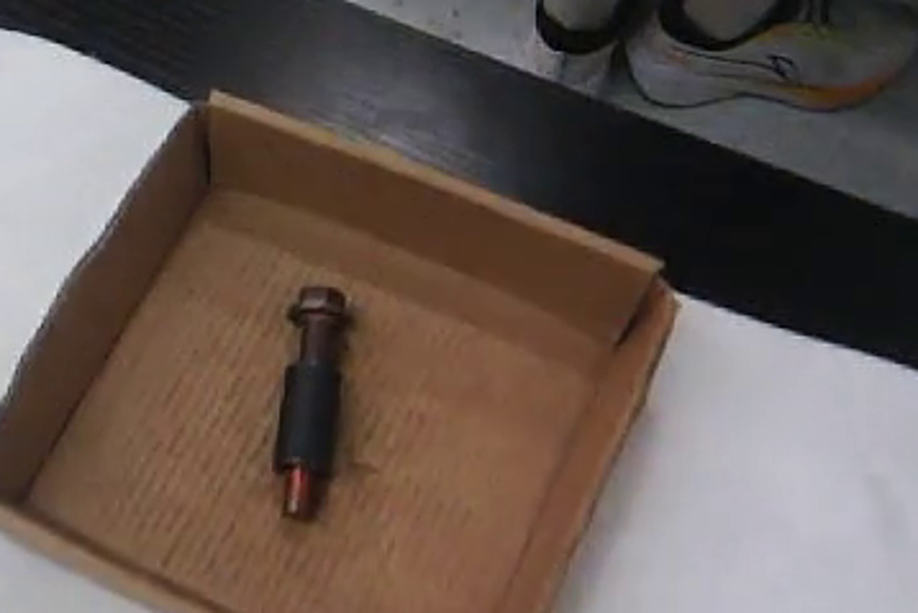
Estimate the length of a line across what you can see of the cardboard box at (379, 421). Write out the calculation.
True span ~ 17.3 cm
Edges: (72, 272), (588, 523)
Span in pixels = sqrt((588 - 72)**2 + (523 - 272)**2) = 574 px
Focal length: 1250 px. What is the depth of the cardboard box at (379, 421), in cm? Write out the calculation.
Distance = focal length * true span / span in pixels = 1250 * 17.3 / 574 = 37.7 cm
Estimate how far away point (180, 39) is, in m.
0.483
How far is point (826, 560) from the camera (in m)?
0.393
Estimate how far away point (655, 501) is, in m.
0.403
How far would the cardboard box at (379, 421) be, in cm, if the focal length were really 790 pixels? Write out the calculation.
Distance = focal length * true span / span in pixels = 790 * 17.3 / 574 = 23.8 cm
